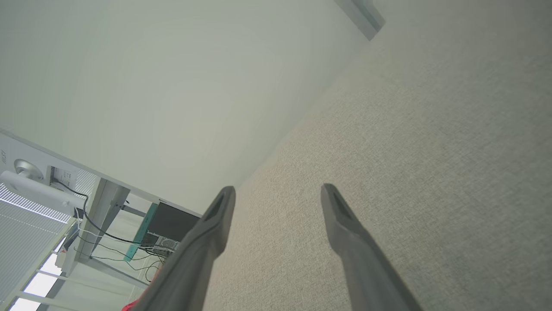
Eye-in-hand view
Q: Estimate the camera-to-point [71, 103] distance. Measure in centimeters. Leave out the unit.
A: 64.3
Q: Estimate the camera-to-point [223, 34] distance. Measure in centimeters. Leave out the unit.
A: 58.9
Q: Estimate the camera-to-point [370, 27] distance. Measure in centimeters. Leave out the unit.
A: 59.4
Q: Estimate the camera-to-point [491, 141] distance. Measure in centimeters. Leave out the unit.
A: 14.4
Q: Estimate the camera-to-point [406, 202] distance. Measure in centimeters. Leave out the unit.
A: 17.2
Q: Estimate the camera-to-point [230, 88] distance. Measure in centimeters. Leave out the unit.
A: 66.9
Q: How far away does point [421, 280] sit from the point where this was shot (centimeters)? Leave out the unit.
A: 13.9
